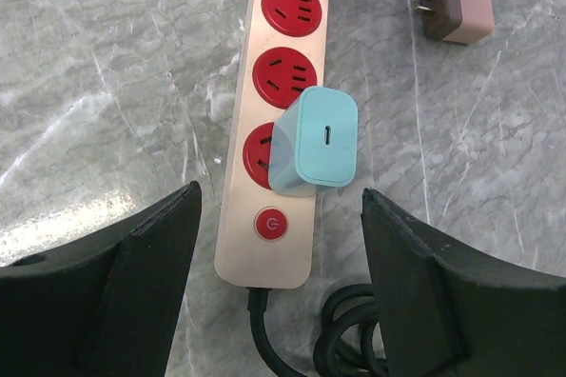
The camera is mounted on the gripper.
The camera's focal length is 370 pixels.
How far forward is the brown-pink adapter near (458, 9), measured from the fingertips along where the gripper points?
16.5 cm.

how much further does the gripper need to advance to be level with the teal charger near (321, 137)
2.1 cm.

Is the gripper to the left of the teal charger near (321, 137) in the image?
Yes.

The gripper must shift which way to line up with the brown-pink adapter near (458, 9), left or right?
Right.

